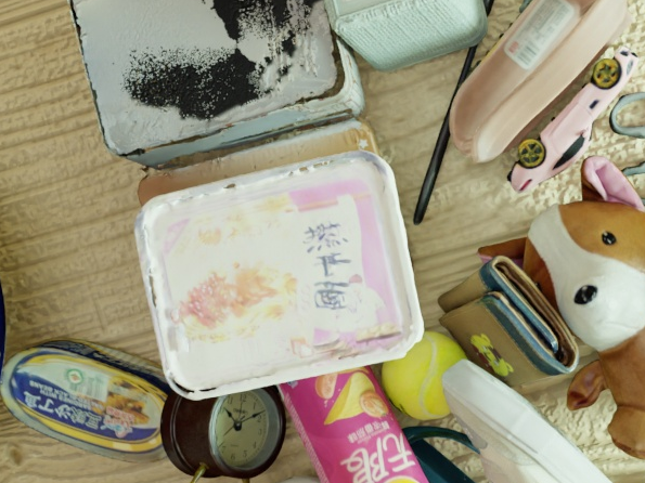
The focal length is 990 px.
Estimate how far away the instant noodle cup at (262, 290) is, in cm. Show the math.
Edges: (147, 302), (407, 247)
Real size ~ 17.7 cm
Size in pixels = sqrt((407 - 147)**2 + (302 - 247)**2) = 266 px
Depth = focal length * real size / size in pixels = 990 * 17.7 / 266 = 65.9 cm
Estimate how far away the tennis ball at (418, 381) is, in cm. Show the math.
Edges: (427, 330), (426, 420)
Real size ~ 6.6 cm
Size in pixels = sqrt((427 - 426)**2 + (420 - 330)**2) = 90 px
Depth = focal length * real size / size in pixels = 990 * 6.6 / 90 = 72.6 cm
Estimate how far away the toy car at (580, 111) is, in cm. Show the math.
Edges: (637, 57), (512, 188)
Real size ~ 12.6 cm
Size in pixels = sqrt((637 - 512)**2 + (188 - 57)**2) = 181 px
Depth = focal length * real size / size in pixels = 990 * 12.6 / 181 = 68.9 cm
